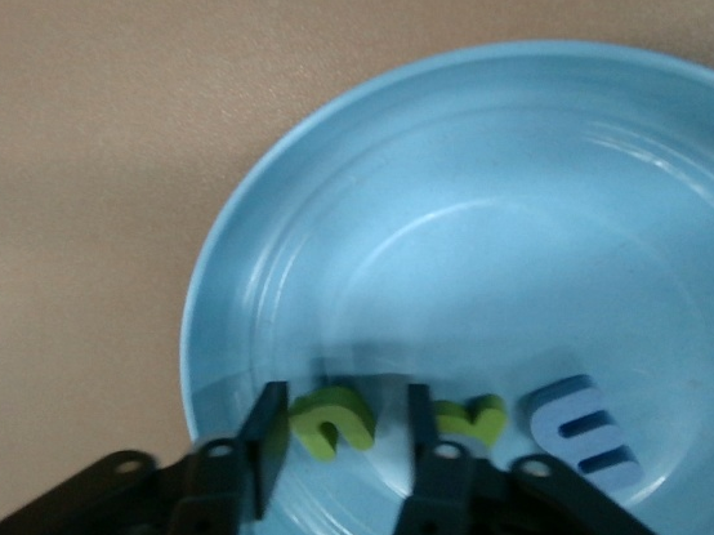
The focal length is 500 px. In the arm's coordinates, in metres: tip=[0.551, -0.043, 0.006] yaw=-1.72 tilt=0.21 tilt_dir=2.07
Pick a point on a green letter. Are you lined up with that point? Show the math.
Green letter: pixel (330, 411)
Spot straight below the gripper: (345, 429)
Gap right in the picture ≈ -0.003 m
Gap up in the picture ≈ 0.010 m
Picture right, in the arm's axes = (cos(yaw), sin(yaw)) = (cos(-1.72), sin(-1.72)) = (-0.149, -0.989)
Picture up, in the arm's axes = (-sin(yaw), cos(yaw)) = (0.989, -0.149)
Move = gap right × picture right + gap up × picture up = -0.003 × (-0.149, -0.989) + 0.010 × (0.989, -0.149) = (0.010, 0.001) m
Target = tip + move = (0.551, -0.043) + (0.010, 0.001) = (0.561, -0.042) m
Distance to move = √(0.010² + 0.001²) = 0.010 m
Lined up (within 0.02 m)? 0.010 < 0.02, so yes
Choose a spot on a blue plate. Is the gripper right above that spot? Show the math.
Blue plate: pixel (505, 221)
Spot straight below the gripper: (345, 429)
Gap right in the picture ≈ 0.049 m
Gap up in the picture ≈ 0.069 m
Picture right, in the arm's axes = (cos(yaw), sin(yaw)) = (cos(-1.72), sin(-1.72)) = (-0.149, -0.989)
Picture up, in the arm's axes = (-sin(yaw), cos(yaw)) = (0.989, -0.149)
Move = gap right × picture right + gap up × picture up = 0.049 × (-0.149, -0.989) + 0.069 × (0.989, -0.149) = (0.061, -0.059) m
Target = tip + move = (0.551, -0.043) + (0.061, -0.059) = (0.612, -0.102) m
Distance to move = √(0.061² + (-0.059)²) = 0.085 m
Lined up (within 0.02 m)? 0.085 ≥ 0.02, so no
